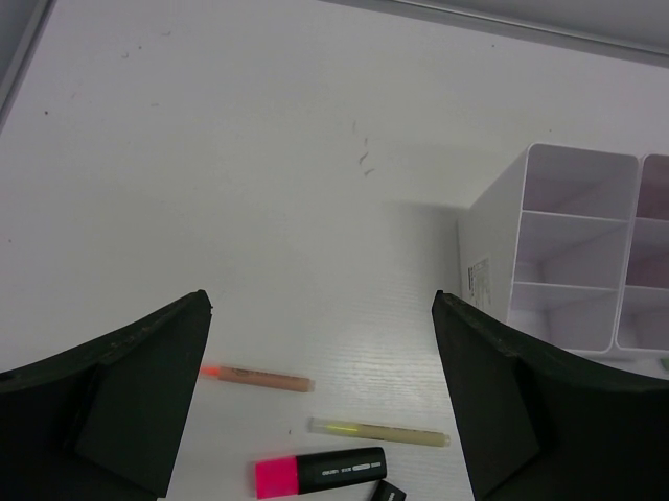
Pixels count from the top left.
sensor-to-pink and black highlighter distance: 317 mm
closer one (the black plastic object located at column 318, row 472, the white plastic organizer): The black plastic object
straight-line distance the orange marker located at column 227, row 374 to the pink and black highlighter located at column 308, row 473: 102 mm
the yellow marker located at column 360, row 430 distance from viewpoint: 343 mm
